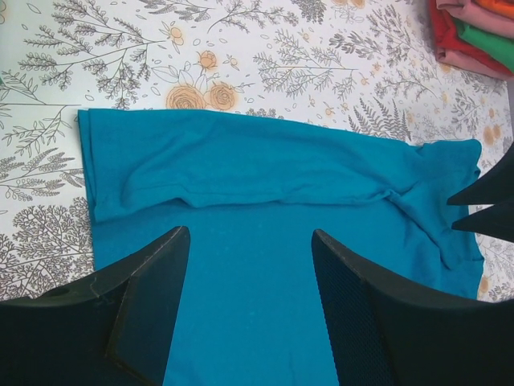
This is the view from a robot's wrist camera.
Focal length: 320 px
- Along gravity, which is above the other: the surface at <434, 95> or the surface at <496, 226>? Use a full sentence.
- The one that's higher is the surface at <496, 226>.
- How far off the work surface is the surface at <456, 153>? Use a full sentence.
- The surface at <456, 153> is 2 cm above the work surface.
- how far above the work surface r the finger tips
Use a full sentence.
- To bring its tips level with the work surface, the hand must descend 15 cm.
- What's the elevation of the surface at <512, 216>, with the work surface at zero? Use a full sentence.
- The surface at <512, 216> is 11 cm above the work surface.
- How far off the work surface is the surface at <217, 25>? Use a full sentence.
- Measured up from the work surface, the surface at <217, 25> is at 0 cm.
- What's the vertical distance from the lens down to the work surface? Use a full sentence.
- The camera is 28 cm above the work surface.
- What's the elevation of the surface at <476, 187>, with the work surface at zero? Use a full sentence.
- Relative to the work surface, the height of the surface at <476, 187> is 6 cm.
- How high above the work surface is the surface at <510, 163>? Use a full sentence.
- Relative to the work surface, the height of the surface at <510, 163> is 10 cm.
